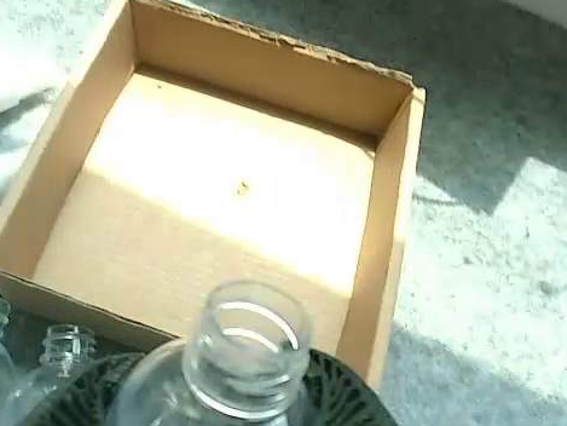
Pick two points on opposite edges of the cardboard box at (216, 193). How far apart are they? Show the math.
Physical size ~ 15.4 cm
Edge pixels: (36, 139), (402, 249)
Size in pixels = sqrt((402 - 36)**2 + (249 - 139)**2) = 382 px
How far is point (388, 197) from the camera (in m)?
0.25
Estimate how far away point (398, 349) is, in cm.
24.6
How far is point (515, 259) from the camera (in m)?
0.28
